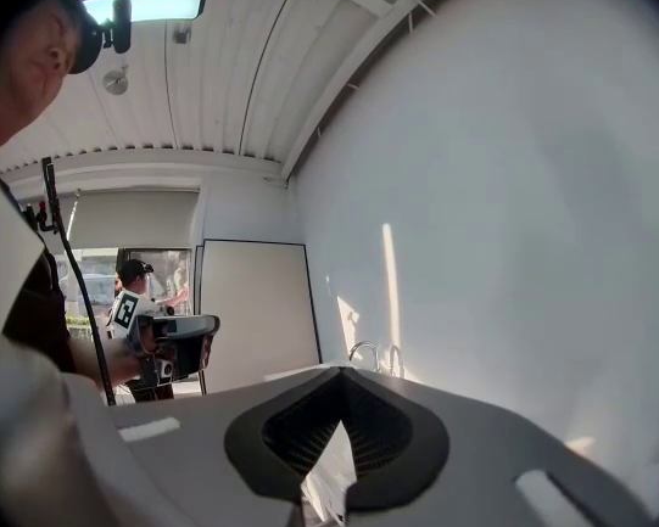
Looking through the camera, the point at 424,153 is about 2.2ft away.
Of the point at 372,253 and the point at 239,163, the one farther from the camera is the point at 239,163.
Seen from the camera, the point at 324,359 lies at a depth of 4.6ft.
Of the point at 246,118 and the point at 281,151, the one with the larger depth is the point at 281,151.
